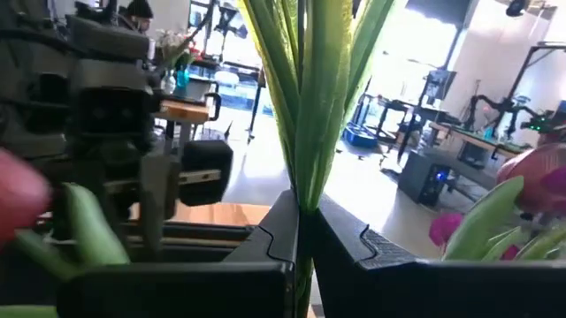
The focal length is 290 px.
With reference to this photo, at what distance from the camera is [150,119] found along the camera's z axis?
0.226 metres

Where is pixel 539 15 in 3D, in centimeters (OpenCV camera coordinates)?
(356.8, -193.9, 392.8)

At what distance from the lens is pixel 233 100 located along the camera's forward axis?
162.78 inches

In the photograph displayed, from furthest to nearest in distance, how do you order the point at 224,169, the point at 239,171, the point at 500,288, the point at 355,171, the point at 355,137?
the point at 355,137, the point at 355,171, the point at 239,171, the point at 224,169, the point at 500,288

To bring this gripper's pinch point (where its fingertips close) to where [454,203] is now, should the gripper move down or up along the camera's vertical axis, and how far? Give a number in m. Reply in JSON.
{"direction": "down", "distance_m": 0.505}

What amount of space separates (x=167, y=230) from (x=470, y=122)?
3.587 metres

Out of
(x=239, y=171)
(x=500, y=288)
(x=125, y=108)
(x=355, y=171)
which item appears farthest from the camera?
(x=355, y=171)

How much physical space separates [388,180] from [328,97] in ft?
12.234

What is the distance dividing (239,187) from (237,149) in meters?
1.010

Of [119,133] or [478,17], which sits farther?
[478,17]

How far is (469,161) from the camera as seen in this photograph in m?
3.057

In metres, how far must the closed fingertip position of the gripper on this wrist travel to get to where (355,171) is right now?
3.649

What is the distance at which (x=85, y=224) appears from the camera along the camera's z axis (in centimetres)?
16.3

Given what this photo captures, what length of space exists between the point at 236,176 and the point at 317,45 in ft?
9.041

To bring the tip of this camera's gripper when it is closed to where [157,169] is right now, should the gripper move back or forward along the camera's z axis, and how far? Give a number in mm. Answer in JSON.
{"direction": "forward", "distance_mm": 98}

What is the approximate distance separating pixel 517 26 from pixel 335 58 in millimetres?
5449

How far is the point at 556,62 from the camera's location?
295.0 centimetres

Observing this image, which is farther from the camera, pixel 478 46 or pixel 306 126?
pixel 478 46

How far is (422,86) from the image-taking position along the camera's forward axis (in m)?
3.469

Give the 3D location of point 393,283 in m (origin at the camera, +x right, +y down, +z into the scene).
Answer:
(0.017, 0.019, 0.043)

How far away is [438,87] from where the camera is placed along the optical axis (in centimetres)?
338.4

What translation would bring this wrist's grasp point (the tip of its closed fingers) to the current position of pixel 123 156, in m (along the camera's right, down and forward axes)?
(-0.129, -0.018, 0.105)

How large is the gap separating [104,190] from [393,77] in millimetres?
5165

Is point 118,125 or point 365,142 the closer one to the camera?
point 118,125

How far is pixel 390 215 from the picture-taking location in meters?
2.691

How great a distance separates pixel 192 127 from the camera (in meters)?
1.416

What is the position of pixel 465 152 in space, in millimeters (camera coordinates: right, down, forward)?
(2007, -40, 3101)
